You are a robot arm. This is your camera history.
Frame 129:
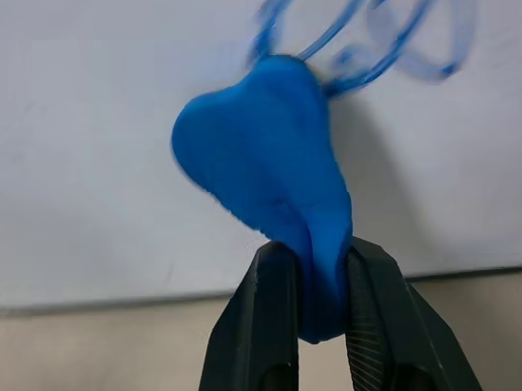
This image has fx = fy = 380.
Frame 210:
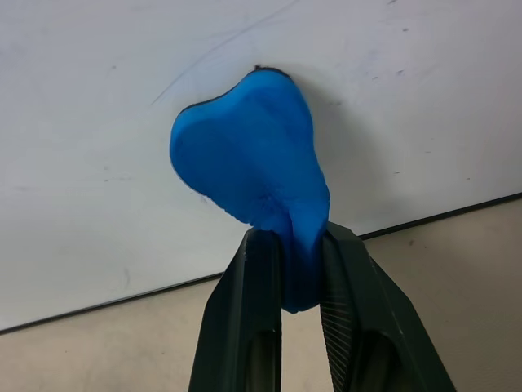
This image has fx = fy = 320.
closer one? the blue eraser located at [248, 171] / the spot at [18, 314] blue eraser located at [248, 171]
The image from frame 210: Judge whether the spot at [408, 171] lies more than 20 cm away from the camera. no
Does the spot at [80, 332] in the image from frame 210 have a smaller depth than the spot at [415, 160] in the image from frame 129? no
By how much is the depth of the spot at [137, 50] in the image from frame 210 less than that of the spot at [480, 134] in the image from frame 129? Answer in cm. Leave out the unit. 2.7
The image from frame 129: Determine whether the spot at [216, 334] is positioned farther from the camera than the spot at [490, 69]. no
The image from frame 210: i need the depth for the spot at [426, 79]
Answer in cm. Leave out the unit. 9.0
